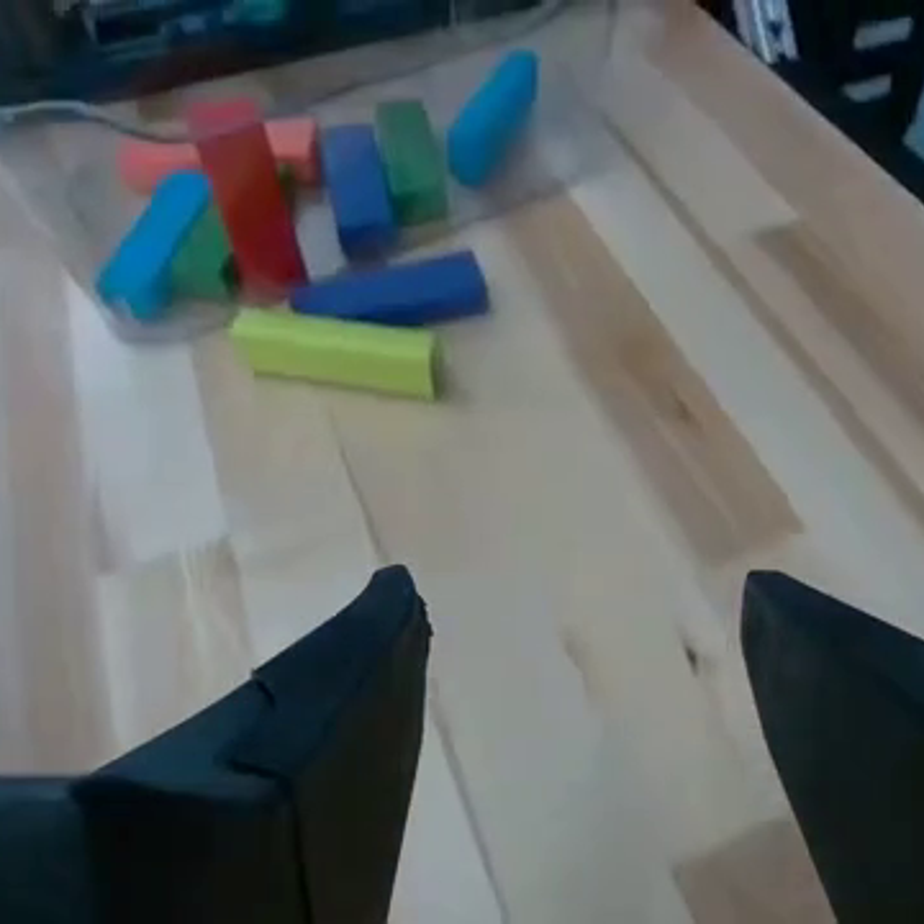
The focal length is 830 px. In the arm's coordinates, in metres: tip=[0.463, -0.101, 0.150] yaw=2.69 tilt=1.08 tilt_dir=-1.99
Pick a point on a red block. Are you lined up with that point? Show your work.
Red block: at (224, 124)
Spot straight below the gripper: (591, 900)
Offset right in the image ≈ -0.111 m
Offset up in the image ≈ 0.223 m
Image right, in the arm's axes = (cos(yaw), sin(yaw)) = (cos(2.69), sin(2.69)) = (-0.900, 0.436)
Image up, in the arm's axes = (-sin(yaw), cos(yaw)) = (-0.436, -0.900)
Move = offset right × image right + offset up × image up = -0.111 × (-0.900, 0.436) + 0.223 × (-0.436, -0.900) = (0.003, -0.249) m
Target = tip + move = (0.463, -0.101) + (0.003, -0.249) = (0.466, -0.350) m
Distance to move = √(0.003² + (-0.249)²) = 0.249 m
Lined up (within 0.02 m)? 0.249 ≥ 0.02, so no
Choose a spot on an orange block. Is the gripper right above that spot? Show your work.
Orange block: at (291, 132)
Spot straight below the gripper: (591, 900)
Offset right in the image ≈ -0.117 m
Offset up in the image ≈ 0.315 m
Image right, in the arm's axes = (cos(yaw), sin(yaw)) = (cos(2.69), sin(2.69)) = (-0.900, 0.436)
Image up, in the arm's axes = (-sin(yaw), cos(yaw)) = (-0.436, -0.900)
Move = offset right × image right + offset up × image up = -0.117 × (-0.900, 0.436) + 0.315 × (-0.436, -0.900) = (-0.032, -0.335) m
Target = tip + move = (0.463, -0.101) + (-0.032, -0.335) = (0.431, -0.436) m
Distance to move = √((-0.032)² + (-0.335)²) = 0.337 m
Lined up (within 0.02 m)? 0.337 ≥ 0.02, so no
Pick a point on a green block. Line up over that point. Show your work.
Green block: at (406, 137)
Spot straight below the gripper: (591, 900)
Offset right in the image ≈ -0.062 m
Offset up in the image ≈ 0.307 m
Image right, in the arm's axes = (cos(yaw), sin(yaw)) = (cos(2.69), sin(2.69)) = (-0.900, 0.436)
Image up, in the arm's axes = (-sin(yaw), cos(yaw)) = (-0.436, -0.900)
Move = offset right × image right + offset up × image up = -0.062 × (-0.900, 0.436) + 0.307 × (-0.436, -0.900) = (-0.078, -0.303) m
Target = tip + move = (0.463, -0.101) + (-0.078, -0.303) = (0.385, -0.404) m
Distance to move = √((-0.078)² + (-0.303)²) = 0.313 m
Already lined up (within 0.02 m)? 0.313 ≥ 0.02, so no
